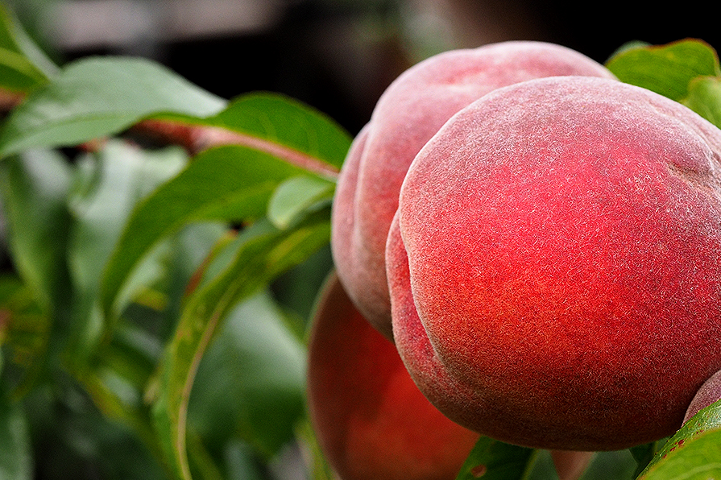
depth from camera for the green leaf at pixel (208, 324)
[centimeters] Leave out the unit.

34.1

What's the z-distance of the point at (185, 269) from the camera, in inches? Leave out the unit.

16.4

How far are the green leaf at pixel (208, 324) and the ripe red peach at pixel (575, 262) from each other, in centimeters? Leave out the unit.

14.4

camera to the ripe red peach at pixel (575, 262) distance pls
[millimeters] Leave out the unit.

226

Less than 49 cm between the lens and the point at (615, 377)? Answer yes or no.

Yes

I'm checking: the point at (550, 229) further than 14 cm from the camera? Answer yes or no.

Yes

